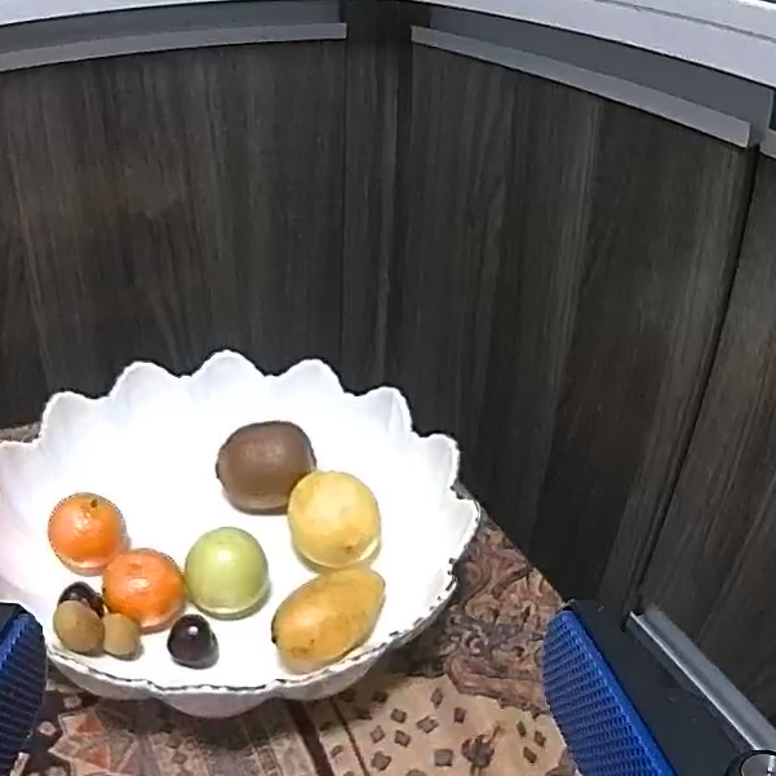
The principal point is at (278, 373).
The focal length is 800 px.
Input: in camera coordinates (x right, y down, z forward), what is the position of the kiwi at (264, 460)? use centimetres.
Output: (-1.8, 4.0, 48.9)
